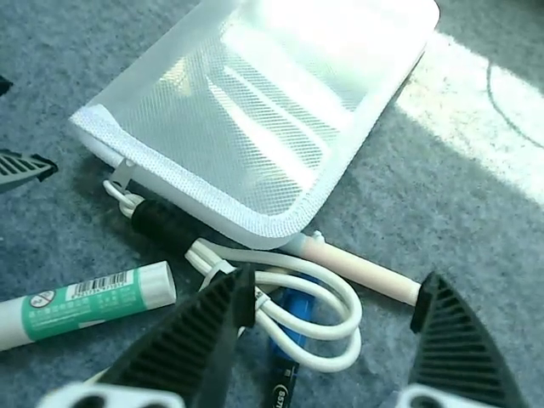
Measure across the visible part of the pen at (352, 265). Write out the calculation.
True size ≈ 1.2 cm
Endpoints: (347, 278), (357, 256)
Apparent size = √((357 - 347)² + (278 - 256)²) = 24 px
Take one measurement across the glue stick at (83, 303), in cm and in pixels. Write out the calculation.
True size ≈ 1.9 cm
Endpoints: (78, 283), (90, 326)
Apparent size = √((90 - 78)² + (326 - 283)²) = 45 px
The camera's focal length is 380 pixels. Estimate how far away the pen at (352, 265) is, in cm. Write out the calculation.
Distance = focal length × true size / apparent size = 380 × 1.2 / 24 = 19.0 cm
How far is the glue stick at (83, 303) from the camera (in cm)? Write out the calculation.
Distance = focal length × true size / apparent size = 380 × 1.9 / 45 = 16.0 cm
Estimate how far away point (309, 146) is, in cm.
21.9
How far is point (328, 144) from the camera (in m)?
0.22
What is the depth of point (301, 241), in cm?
19.0
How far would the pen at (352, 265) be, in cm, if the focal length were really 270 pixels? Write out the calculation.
Distance = focal length × true size / apparent size = 270 × 1.2 / 24 = 13.5 cm
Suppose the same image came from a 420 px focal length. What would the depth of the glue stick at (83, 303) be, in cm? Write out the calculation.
Distance = focal length × true size / apparent size = 420 × 1.9 / 45 = 17.7 cm
